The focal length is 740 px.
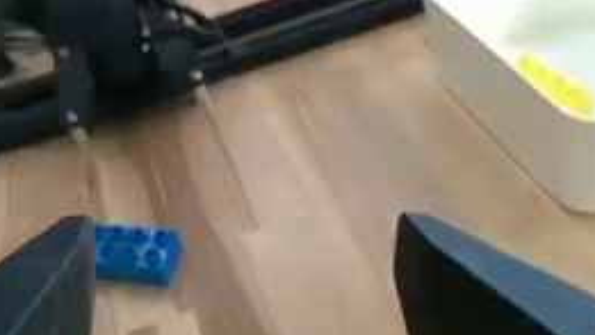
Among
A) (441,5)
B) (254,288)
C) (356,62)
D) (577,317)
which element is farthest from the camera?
(356,62)

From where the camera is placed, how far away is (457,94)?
0.56 m

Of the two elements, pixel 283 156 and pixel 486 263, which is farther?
pixel 283 156

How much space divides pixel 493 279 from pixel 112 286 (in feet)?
1.38

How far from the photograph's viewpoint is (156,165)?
0.56 metres

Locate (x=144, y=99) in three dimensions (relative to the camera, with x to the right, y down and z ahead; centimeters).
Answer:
(-12.7, -5.7, 60.1)

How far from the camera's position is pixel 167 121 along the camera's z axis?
1.955 ft

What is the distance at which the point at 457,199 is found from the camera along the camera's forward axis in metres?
0.49

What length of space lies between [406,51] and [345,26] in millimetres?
58

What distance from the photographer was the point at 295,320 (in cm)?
44.2

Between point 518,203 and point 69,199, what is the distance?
0.31 metres

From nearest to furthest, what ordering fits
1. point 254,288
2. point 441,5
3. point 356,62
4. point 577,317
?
point 577,317
point 254,288
point 441,5
point 356,62

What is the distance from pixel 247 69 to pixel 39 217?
0.702 feet

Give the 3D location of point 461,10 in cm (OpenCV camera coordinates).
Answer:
(11.9, -11.7, 56.6)

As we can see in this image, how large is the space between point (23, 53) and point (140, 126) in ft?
0.66

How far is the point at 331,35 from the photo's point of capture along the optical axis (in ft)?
2.10

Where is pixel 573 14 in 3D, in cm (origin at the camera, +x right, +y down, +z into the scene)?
(20.7, -11.8, 59.5)

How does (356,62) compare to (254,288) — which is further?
(356,62)

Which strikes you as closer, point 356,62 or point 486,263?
point 486,263

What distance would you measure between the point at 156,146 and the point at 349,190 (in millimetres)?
162

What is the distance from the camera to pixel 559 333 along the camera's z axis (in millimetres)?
74

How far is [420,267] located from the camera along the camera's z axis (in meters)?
0.10

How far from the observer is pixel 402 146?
0.54m
